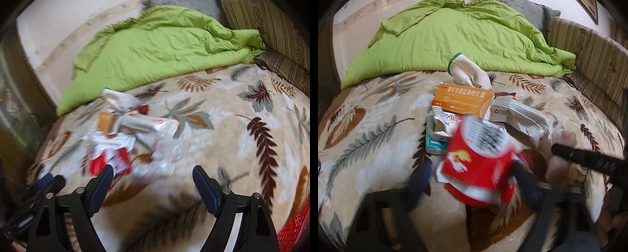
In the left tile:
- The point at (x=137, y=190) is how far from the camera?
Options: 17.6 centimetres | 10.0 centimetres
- 17.6 centimetres
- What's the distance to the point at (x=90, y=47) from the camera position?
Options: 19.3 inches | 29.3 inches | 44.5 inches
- 19.3 inches
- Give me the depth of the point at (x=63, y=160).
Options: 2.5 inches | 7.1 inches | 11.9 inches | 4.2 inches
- 11.9 inches
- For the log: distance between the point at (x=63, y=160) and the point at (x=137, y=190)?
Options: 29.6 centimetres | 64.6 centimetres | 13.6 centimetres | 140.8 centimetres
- 29.6 centimetres
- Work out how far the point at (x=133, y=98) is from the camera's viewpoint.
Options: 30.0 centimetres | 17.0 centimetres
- 30.0 centimetres
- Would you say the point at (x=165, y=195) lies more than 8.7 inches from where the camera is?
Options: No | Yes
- No
